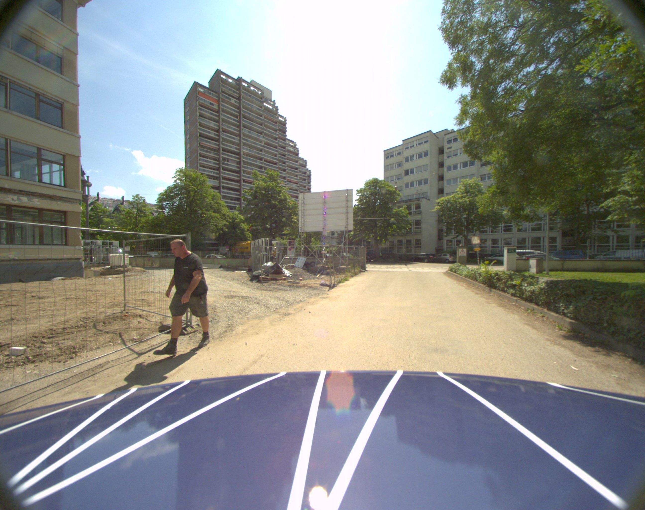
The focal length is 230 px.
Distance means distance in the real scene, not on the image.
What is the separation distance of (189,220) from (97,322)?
1088 inches

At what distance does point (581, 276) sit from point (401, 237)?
33.7 metres

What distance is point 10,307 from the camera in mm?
7326

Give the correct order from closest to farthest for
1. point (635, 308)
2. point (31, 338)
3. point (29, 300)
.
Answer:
point (635, 308), point (31, 338), point (29, 300)

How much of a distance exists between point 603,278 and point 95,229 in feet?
183

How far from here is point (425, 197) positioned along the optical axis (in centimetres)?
4287

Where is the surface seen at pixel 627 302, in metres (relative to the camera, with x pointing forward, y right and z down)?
(3.32, 4.46, 0.66)

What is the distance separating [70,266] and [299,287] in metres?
18.6

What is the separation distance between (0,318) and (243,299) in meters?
6.06

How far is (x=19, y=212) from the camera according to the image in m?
15.0

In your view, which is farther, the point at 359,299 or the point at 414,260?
the point at 414,260

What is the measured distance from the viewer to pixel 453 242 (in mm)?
45406

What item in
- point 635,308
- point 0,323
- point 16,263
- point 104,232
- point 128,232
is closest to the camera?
point 635,308

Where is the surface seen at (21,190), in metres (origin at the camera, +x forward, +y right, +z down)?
(14.51, -19.39, -4.26)

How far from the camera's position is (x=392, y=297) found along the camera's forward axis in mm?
8363

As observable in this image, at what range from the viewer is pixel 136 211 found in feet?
112

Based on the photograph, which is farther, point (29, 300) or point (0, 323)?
point (29, 300)

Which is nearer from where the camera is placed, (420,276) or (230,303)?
(230,303)

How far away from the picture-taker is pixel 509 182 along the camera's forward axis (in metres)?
5.58

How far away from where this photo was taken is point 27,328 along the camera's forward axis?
513cm

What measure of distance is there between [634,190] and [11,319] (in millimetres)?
21108

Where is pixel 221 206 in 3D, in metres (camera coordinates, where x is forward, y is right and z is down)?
(34.30, -15.53, -7.75)

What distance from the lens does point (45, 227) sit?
15.8m
